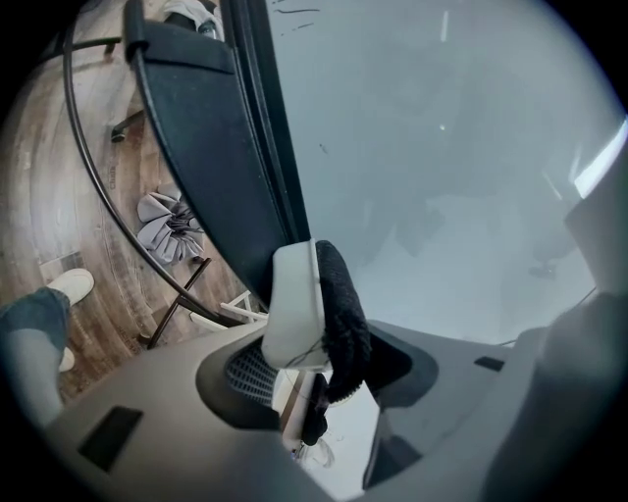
How far into the scene is the eraser at (312,306), counting from the camera? Answer in cm. Just the number.
Answer:
8
Pixel (278,253) and pixel (259,349): which of them is farther from the lens?
Answer:
pixel (278,253)
I'm checking: pixel (226,272) further than 200 centimetres from the camera?
Answer:
No.
In this image, which is closer: pixel (209,278) or pixel (308,321)?
Answer:
pixel (308,321)
quick q: pixel (187,297) under 60 centimetres from the cam?
Answer:
Yes.
What's the distance from my viewpoint to pixel (294,320)? Answer in cm. Just the number.
Answer:
7
distance pixel (278,253) and the eraser at (312,306)
Answer in cm. Just the number.
Answer:
4
